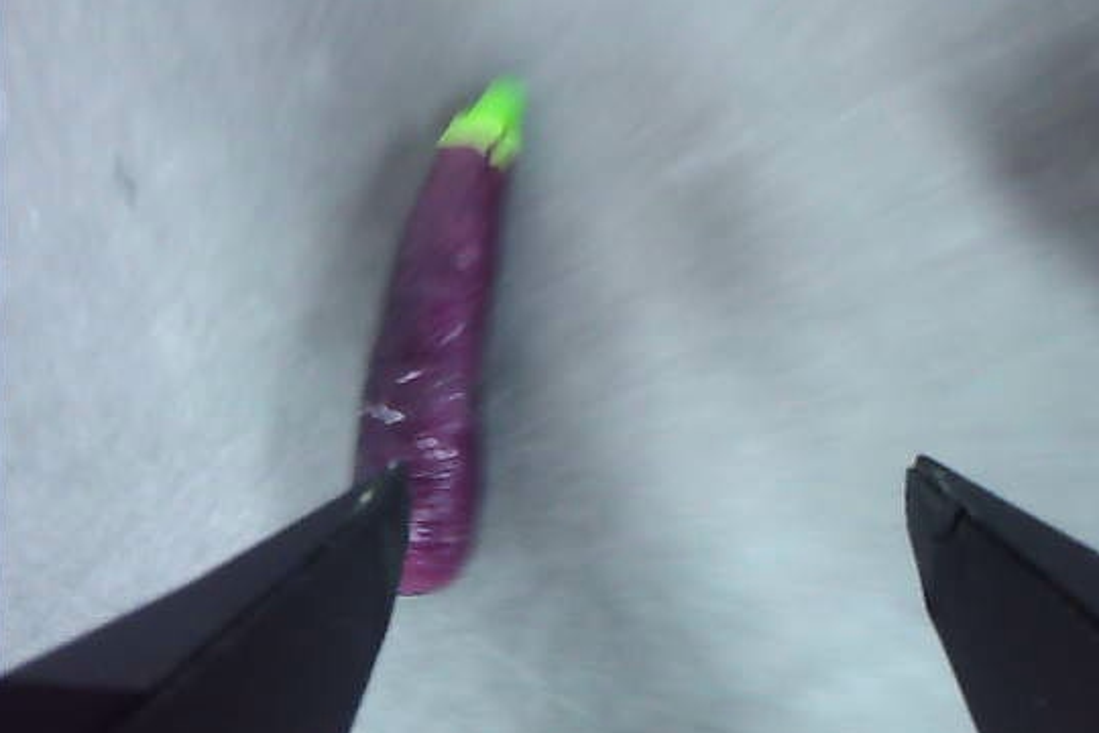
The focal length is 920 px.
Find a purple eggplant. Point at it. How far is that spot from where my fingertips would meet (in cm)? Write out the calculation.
Where the fingertips would meet: pixel (660, 491), depth ≈ 13.3 cm
Purple eggplant: pixel (426, 363), depth ≈ 28.2 cm
Ahead = object depth - fingertip depth = 28.2 - 13.3 = 14.9 cm
Right of the fingertips ≈ -7.2 cm
Down from the fingertips ≈ -0.9 cm
Total distance = sqrt(ahead^2 + right^2 + down^2) = sqrt(14.9^2 + (-7.2)^2 + (-0.9)^2) = 16.6 cm
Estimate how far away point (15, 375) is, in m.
0.315
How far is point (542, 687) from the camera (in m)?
0.294
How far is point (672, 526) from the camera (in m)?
0.305
